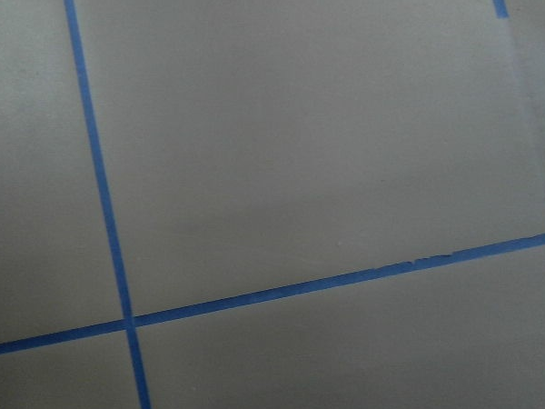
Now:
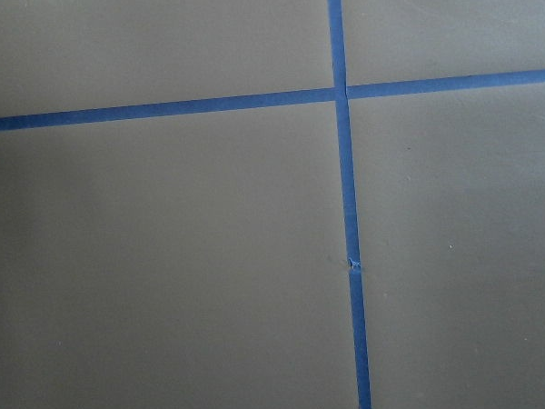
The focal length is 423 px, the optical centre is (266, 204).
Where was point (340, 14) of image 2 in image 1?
[124, 258]
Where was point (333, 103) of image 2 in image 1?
[124, 331]
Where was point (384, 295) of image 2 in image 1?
out of view
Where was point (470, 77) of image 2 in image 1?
[235, 296]
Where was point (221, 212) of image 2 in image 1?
out of view
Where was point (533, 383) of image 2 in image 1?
out of view
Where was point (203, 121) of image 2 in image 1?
[26, 354]
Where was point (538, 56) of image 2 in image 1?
[289, 272]
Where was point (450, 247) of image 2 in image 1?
out of view
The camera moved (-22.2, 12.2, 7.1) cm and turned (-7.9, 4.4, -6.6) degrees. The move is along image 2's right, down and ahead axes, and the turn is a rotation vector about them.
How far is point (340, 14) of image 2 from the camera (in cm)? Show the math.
In image 1: (124, 258)
Lens distortion: small
Without the rotation = (124, 258) rotated by (7.9, -4.4, 6.6) degrees = (86, 181)
Shift in x = 86 - 340 = -254 px
Pixels from centre = 86 - 266 = -180 px
Depth = (focal length · move right - pixels from centre · move ahead) / shift = (423 · (-22.2) - (-180) · 7.1) / (-254) = (-9390.6 - (-1278)) / (-254) = -8112.6 / (-254) = 31.9 cm
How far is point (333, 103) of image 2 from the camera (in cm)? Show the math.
In image 1: (124, 331)
Lens distortion: small
Without the rotation = (124, 331) rotated by (7.9, -4.4, 6.6) degrees = (81, 254)
Shift in x = 81 - 333 = -252 px
Pixels from centre = 81 - 266 = -185 px
Depth = (focal length · move right - pixels from centre · move ahead) / shift = (423 · (-22.2) - (-185) · 7.1) / (-252) = (-9390.6 - (-1313.5)) / (-252) = -8077.1 / (-252) = 32.1 cm
